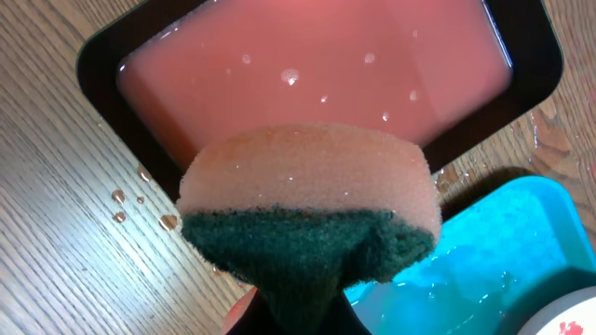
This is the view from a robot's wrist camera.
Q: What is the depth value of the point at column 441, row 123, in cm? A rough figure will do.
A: Close to 24 cm.
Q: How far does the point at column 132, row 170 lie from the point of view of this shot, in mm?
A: That's 223 mm.
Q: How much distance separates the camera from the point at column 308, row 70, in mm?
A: 219 mm or so.
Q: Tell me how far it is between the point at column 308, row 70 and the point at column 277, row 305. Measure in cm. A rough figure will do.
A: About 19 cm, straight-line.
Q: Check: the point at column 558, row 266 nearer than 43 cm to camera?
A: yes
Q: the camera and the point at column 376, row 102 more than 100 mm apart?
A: yes
